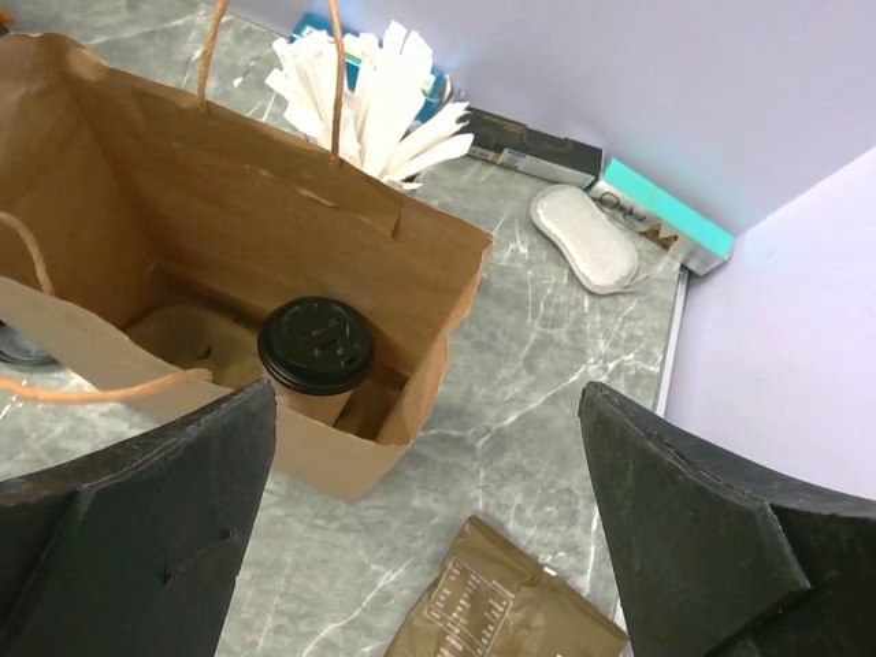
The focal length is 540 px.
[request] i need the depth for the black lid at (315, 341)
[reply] 40.7cm
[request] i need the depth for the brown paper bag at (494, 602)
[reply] 49.4cm
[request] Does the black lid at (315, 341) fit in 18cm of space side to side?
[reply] yes
